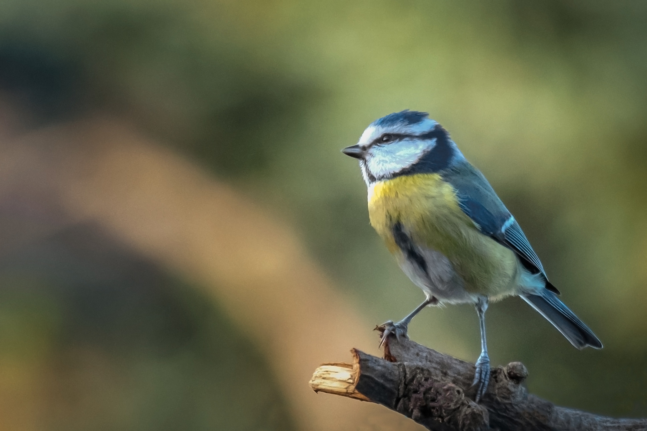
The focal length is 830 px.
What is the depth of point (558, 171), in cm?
36.3
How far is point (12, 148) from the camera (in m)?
0.356
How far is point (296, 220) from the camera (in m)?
0.373
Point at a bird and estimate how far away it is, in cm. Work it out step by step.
Pixel: (450, 231)
Endpoints: (370, 125), (577, 347)
Apparent size = √((577 - 370)² + (347 - 125)²) = 304 px
Actual size ≈ 10.2 cm
Depth = focal length × actual size / apparent size = 830 × 10.2 / 304 = 27.8 cm
